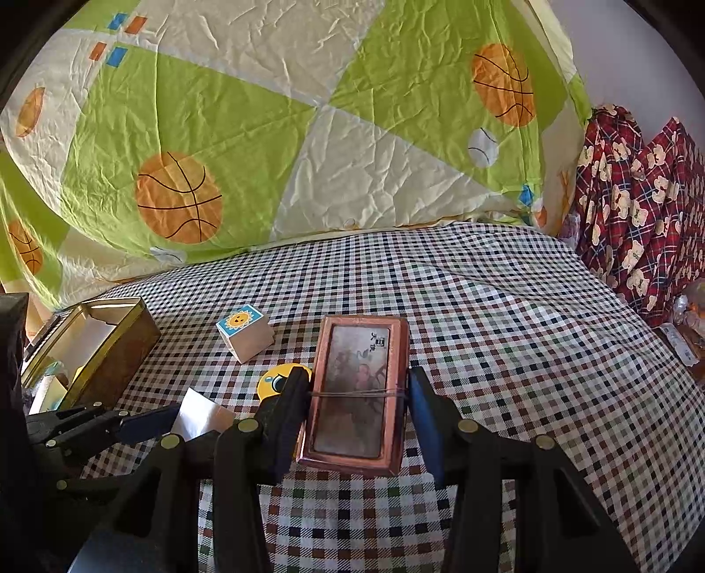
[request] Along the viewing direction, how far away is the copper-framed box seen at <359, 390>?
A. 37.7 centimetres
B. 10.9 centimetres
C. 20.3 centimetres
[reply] B
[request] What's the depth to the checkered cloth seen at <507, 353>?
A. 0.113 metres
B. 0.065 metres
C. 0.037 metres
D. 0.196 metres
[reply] D
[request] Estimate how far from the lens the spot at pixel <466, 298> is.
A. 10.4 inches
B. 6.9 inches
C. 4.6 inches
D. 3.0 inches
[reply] A
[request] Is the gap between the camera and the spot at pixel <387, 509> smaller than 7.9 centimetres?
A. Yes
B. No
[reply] B
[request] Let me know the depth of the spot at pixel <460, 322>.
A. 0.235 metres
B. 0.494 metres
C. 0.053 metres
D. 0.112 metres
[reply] A
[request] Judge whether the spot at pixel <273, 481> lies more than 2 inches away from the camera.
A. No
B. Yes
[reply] B
